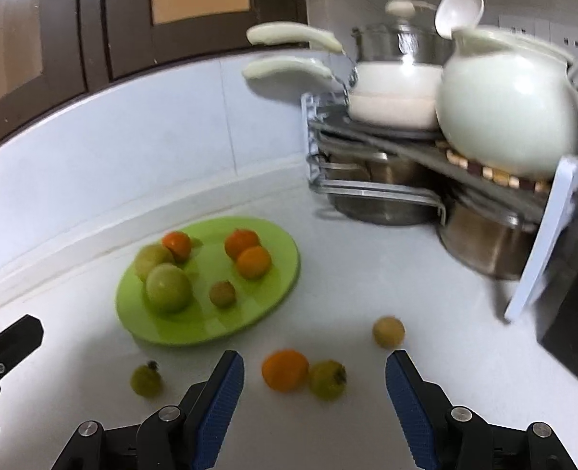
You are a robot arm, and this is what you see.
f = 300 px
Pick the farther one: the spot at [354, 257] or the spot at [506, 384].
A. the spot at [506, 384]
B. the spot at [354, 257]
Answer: B
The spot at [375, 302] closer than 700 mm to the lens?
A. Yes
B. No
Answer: A
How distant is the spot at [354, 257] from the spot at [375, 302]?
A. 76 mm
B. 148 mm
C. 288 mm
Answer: A
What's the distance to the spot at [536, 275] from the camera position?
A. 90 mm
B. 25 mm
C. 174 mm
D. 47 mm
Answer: C
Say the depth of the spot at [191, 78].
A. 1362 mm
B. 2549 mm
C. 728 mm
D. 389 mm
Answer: D
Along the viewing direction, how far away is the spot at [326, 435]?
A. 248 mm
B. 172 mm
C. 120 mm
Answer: B
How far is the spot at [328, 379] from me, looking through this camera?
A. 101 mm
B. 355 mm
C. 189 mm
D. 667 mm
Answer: C
